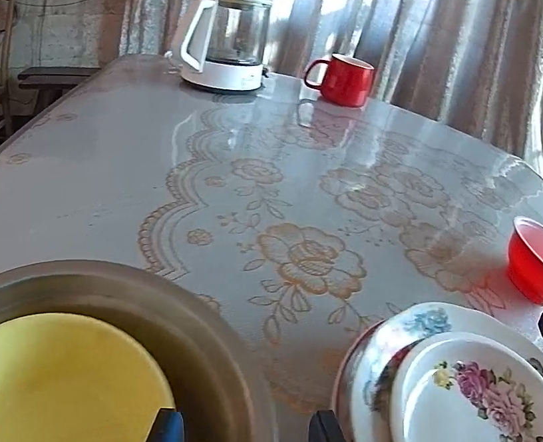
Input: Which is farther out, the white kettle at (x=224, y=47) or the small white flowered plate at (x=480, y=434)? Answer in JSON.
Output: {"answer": "white kettle"}
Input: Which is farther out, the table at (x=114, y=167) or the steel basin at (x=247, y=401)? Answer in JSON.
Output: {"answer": "table"}
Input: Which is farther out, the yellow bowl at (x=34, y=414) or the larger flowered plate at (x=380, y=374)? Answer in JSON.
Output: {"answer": "larger flowered plate"}
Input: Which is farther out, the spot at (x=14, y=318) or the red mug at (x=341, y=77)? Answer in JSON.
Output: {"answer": "red mug at (x=341, y=77)"}
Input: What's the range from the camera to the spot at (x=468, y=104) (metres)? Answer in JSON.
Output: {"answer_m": 1.651}
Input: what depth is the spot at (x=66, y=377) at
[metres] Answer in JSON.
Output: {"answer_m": 0.177}
